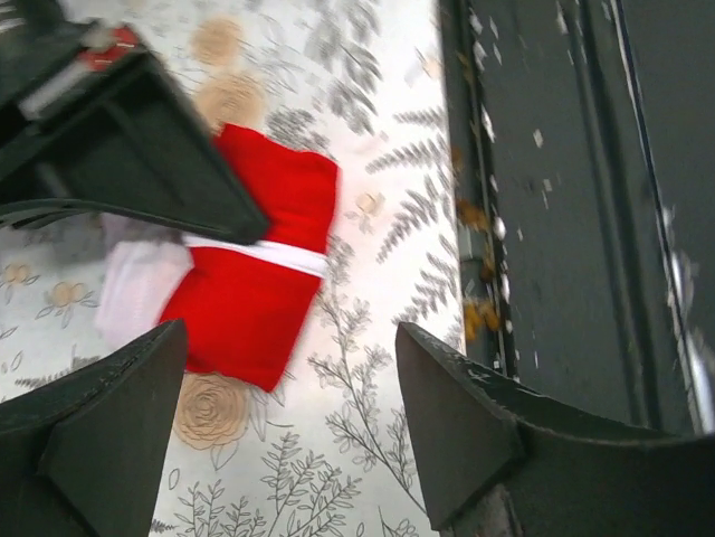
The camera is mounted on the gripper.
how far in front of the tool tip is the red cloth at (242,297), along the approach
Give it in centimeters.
3.6 cm more.
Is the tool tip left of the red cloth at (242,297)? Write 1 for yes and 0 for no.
0
